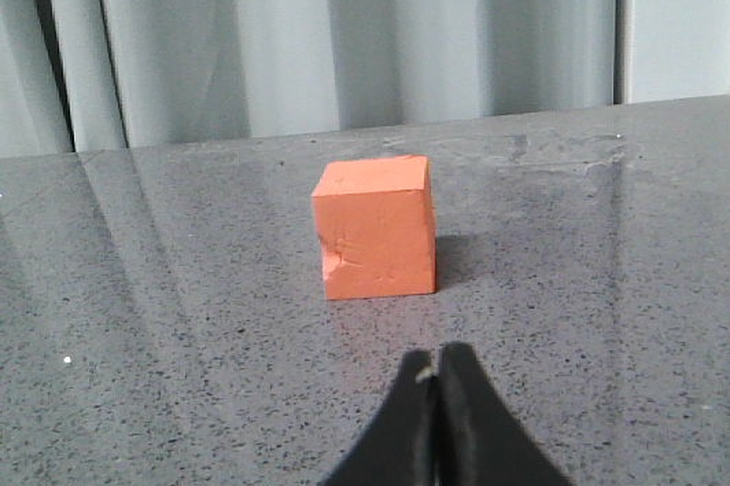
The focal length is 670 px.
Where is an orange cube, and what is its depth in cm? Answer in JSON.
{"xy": [373, 205], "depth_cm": 34.9}
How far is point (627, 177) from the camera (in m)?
0.519
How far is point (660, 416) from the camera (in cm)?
26.2
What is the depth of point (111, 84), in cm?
71.3
